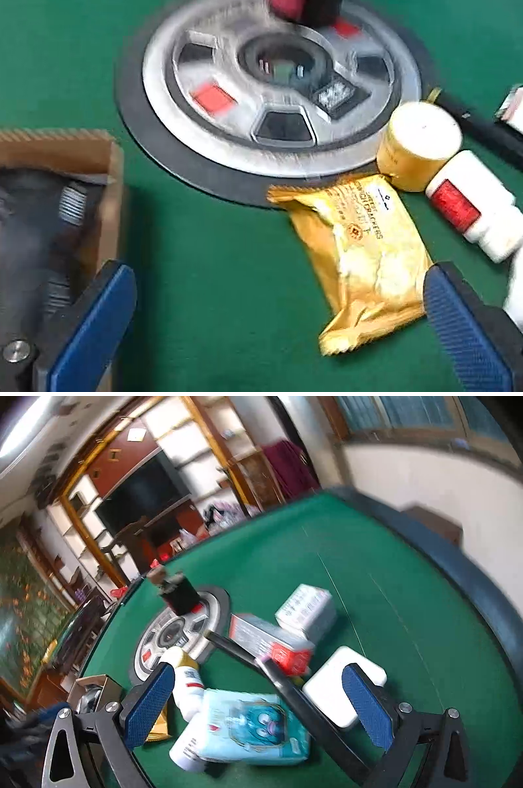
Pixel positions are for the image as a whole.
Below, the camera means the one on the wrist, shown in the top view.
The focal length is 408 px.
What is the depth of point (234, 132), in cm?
23.3
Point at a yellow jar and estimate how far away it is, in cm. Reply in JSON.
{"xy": [418, 145], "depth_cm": 19.7}
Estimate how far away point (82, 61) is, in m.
0.26
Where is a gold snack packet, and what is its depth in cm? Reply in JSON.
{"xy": [365, 258], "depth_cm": 16.7}
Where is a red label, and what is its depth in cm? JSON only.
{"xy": [475, 211], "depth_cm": 18.7}
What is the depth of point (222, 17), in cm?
29.9
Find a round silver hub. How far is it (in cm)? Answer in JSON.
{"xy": [283, 98], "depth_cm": 25.1}
